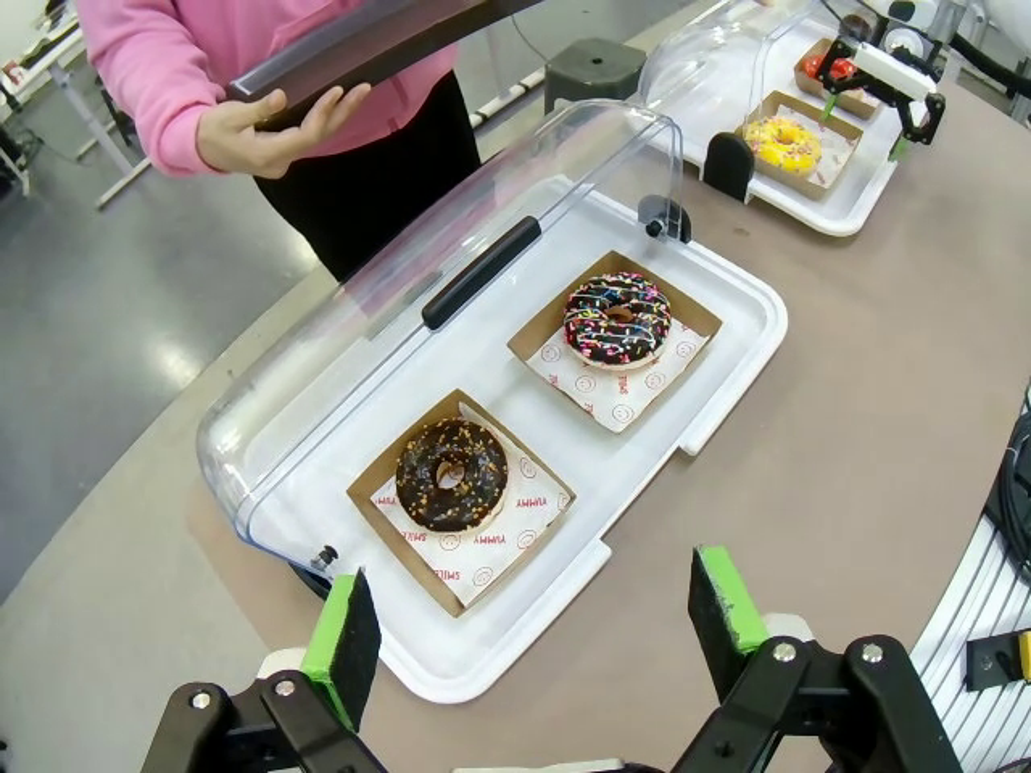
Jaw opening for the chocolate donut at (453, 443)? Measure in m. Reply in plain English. Close to 0.090 m.
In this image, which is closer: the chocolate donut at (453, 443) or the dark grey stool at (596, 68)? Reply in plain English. That's the chocolate donut.
